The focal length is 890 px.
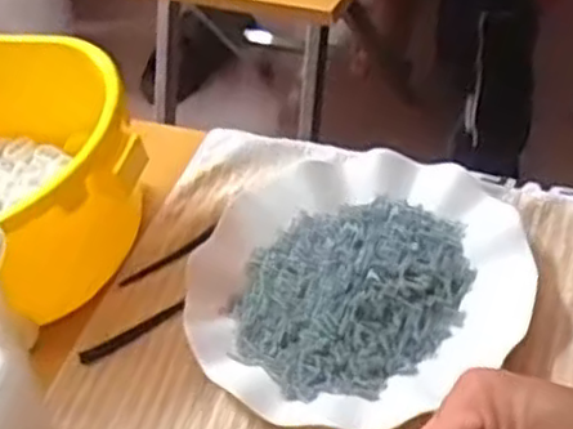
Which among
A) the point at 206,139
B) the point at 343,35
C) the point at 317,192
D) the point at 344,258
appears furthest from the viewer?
the point at 343,35

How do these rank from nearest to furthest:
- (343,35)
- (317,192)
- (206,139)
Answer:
(317,192) → (206,139) → (343,35)

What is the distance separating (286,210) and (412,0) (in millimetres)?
955

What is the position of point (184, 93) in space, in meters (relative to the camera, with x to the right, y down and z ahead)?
(-0.175, -0.208, 1.549)

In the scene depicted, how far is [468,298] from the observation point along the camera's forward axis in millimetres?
471

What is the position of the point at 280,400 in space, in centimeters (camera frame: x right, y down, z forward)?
(-0.3, 9.1, 43.8)

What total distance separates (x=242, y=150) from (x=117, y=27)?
93.8 centimetres

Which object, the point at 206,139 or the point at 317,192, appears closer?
the point at 317,192

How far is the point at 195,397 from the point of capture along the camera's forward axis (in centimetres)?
46.4

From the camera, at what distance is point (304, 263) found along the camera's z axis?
48.5 cm

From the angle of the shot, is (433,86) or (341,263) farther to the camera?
(433,86)

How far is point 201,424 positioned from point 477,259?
0.560ft

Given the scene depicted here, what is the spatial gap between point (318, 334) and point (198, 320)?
2.64 inches

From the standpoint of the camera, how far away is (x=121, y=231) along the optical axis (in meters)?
0.547

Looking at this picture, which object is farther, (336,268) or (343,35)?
(343,35)

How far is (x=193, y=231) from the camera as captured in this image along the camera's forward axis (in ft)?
1.761

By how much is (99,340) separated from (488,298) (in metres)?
0.216

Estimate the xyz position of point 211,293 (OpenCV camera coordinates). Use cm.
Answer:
(-4.1, 4.3, 48.9)

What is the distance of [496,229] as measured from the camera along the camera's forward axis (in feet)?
1.589

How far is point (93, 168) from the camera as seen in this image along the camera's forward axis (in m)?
0.458

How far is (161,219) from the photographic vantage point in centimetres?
56.0

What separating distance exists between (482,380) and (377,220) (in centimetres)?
17.4

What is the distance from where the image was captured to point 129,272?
20.83 inches
